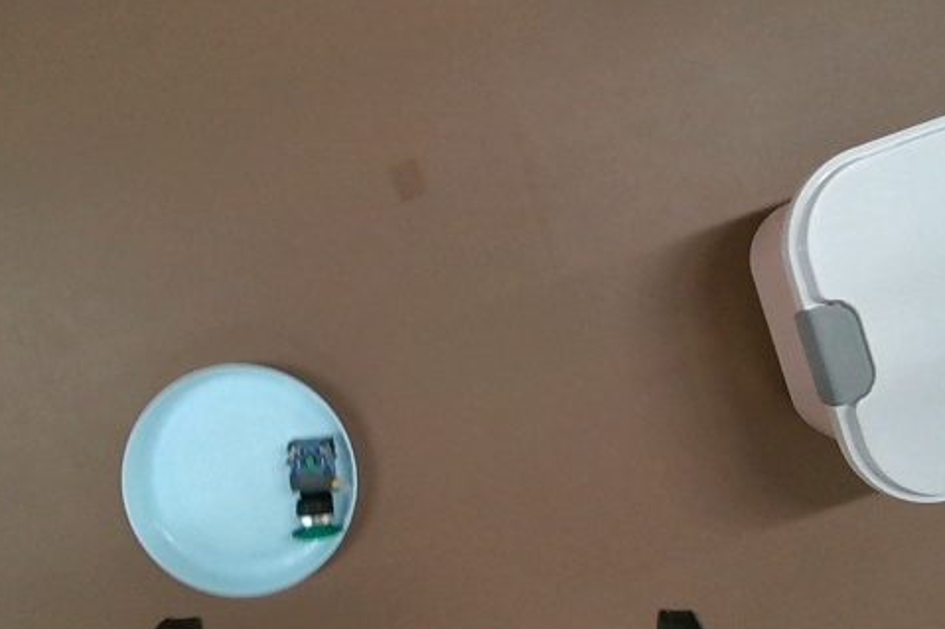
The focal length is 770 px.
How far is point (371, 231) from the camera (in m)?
0.618
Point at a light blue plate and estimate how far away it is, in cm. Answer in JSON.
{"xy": [202, 507], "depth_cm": 61.9}
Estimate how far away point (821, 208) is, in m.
0.479
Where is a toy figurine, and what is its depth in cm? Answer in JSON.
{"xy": [314, 484], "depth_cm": 59.3}
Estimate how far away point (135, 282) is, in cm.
61.2
